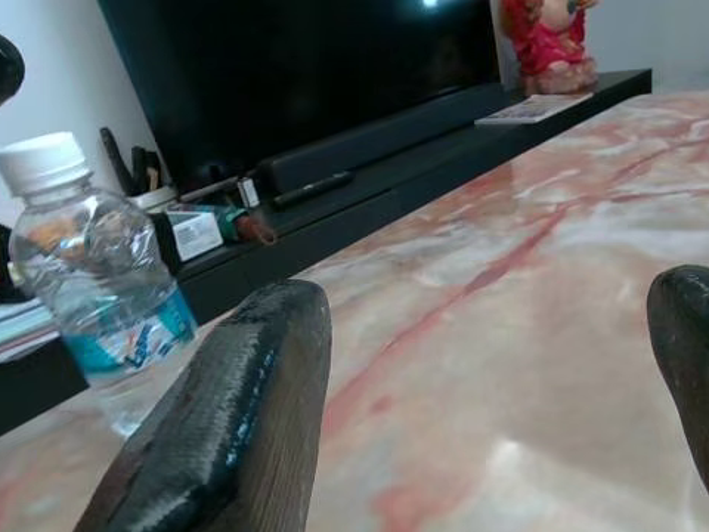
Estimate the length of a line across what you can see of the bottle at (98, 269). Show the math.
Actual size ~ 5.2 cm
Edges: (44, 305), (155, 233)
Size in the image = sqrt((155 - 44)**2 + (305 - 233)**2) = 132 px
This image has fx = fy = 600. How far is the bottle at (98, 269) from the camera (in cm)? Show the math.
Distance from the camera = focal length * actual size / size in the image = 600 * 5.2 / 132 = 23.6 cm
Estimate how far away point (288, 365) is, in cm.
7.2
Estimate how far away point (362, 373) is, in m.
0.30
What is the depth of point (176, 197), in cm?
103.4
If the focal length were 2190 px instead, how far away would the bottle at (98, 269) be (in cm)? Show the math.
Distance from the camera = focal length * actual size / size in the image = 2190 * 5.2 / 132 = 86.3 cm
